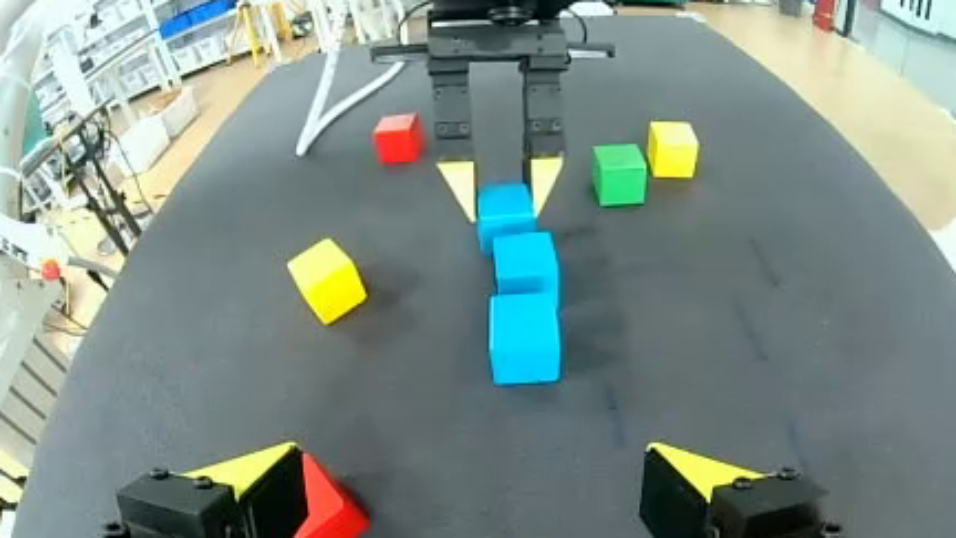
- If the yellow cube located at (326, 275) gets towed away from the middle of the image, which side goes first, right or left?
= left
- To move the view from the blue cube located at (523, 319) over to the yellow cube located at (326, 275), should the frame pan right or left?
= left
